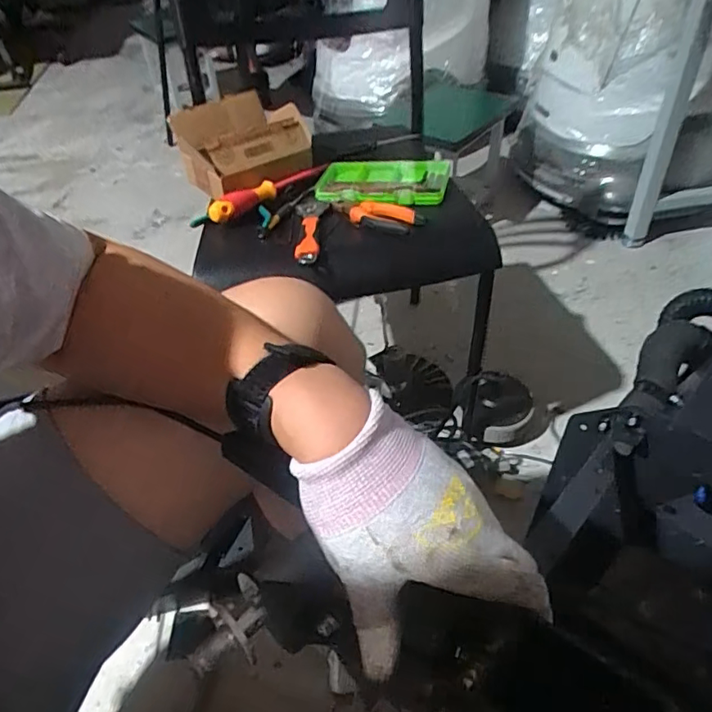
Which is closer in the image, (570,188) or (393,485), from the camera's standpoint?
(393,485)

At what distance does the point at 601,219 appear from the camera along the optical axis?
1571mm

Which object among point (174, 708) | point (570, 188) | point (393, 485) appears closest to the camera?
point (393, 485)

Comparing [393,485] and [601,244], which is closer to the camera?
[393,485]

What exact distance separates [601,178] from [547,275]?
331 mm

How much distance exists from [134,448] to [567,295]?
46.71 inches

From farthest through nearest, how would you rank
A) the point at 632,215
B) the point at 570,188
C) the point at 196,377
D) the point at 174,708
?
1. the point at 570,188
2. the point at 632,215
3. the point at 174,708
4. the point at 196,377

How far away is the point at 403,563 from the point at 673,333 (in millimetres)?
713

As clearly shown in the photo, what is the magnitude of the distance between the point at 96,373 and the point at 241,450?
0.143 metres

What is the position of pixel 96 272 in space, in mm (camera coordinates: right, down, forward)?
(-185, -60, 390)

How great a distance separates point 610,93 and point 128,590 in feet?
5.119

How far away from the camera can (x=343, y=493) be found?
0.274 m

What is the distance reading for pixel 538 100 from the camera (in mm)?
1634

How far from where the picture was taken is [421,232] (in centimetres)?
70.5

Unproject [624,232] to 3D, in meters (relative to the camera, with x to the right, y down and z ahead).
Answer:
(0.721, -0.331, 1.467)

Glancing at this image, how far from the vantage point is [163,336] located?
39.4 centimetres

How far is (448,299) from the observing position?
1.471m

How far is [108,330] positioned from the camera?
0.403 m

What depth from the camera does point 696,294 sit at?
826 mm

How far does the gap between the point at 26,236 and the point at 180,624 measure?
680 millimetres

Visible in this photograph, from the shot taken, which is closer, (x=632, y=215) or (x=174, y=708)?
(x=174, y=708)

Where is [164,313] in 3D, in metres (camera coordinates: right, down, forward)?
(-0.136, -0.030, 0.387)

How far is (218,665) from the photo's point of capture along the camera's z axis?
75.6cm
